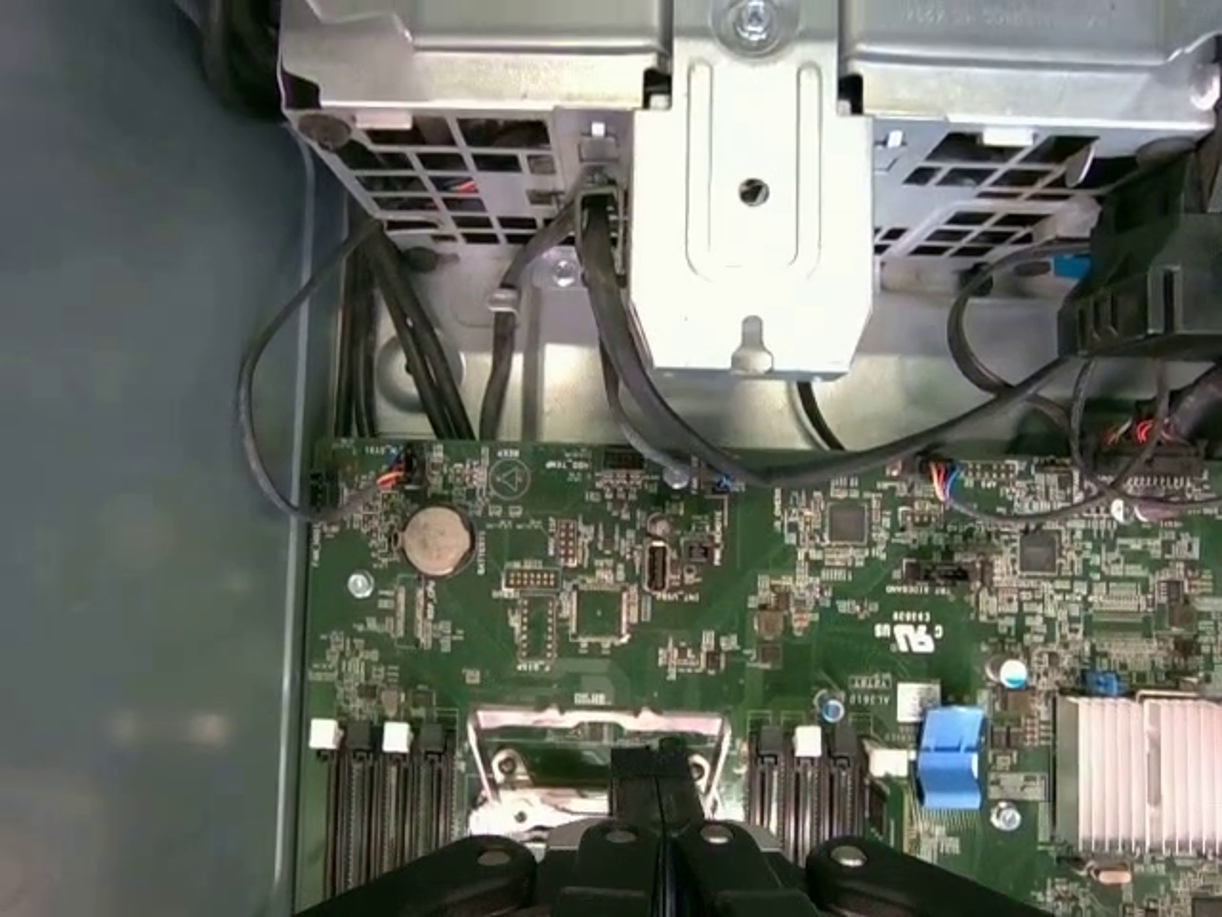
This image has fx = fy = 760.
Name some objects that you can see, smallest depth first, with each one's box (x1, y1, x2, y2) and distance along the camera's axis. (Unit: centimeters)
- silver metal bracket: [628, 0, 874, 376]; 14.9 cm
- black cable: [579, 197, 1069, 487]; 16.1 cm
- black cable: [200, 0, 283, 120]; 16.8 cm
- black cable: [237, 222, 378, 523]; 19.3 cm
- silver heat sink: [1056, 697, 1222, 856]; 21.6 cm
- black cable: [1167, 365, 1222, 441]; 21.6 cm
- black cable: [947, 241, 1088, 436]; 21.7 cm
- black memory slot: [325, 753, 346, 898]; 21.8 cm
- black memory slot: [785, 758, 823, 864]; 21.9 cm
- black memory slot: [340, 753, 372, 890]; 22.2 cm
- green circuit board: [298, 443, 1222, 917]; 22.8 cm
- black cable: [796, 382, 846, 451]; 23.4 cm
- black cable: [369, 233, 474, 439]; 24.3 cm
- black cable: [479, 204, 575, 441]; 24.7 cm

